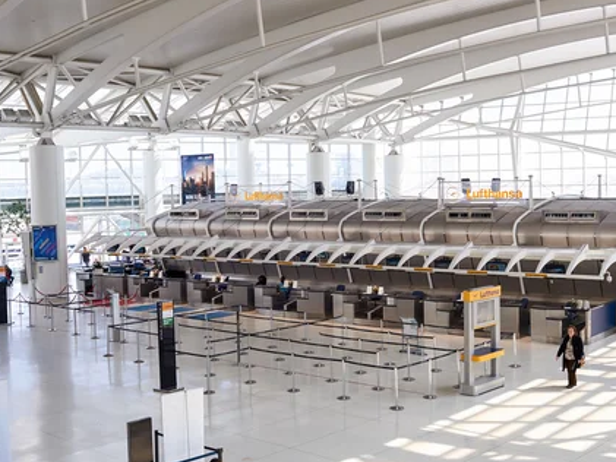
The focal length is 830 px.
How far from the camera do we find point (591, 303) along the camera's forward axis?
70.1ft

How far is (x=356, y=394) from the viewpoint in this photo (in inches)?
597

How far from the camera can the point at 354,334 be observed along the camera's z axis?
856 inches

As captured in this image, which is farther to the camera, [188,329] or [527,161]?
[527,161]

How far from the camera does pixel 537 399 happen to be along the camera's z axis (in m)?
14.5

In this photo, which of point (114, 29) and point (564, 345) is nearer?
point (564, 345)

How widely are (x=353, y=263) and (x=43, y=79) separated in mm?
15443

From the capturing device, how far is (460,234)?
2427cm

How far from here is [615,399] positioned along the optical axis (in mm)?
14368

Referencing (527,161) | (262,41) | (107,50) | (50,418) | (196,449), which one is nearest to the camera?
(196,449)

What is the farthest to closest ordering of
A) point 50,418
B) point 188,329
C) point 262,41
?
point 188,329, point 262,41, point 50,418

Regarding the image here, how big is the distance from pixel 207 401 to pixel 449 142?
135 ft

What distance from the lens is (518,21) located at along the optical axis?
81.7ft

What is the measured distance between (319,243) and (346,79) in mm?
6016

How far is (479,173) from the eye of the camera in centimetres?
5160

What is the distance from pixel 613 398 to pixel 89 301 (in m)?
17.3

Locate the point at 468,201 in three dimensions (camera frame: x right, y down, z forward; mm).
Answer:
(4965, -926, 25558)

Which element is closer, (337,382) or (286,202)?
(337,382)

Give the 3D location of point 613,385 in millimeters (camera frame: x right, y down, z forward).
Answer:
(5687, 2872, 15445)

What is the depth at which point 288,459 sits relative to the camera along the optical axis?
452 inches

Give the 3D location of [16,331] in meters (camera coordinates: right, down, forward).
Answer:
(-8.52, 2.93, 24.01)

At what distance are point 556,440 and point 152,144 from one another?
35.9m

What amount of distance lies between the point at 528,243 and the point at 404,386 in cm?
882
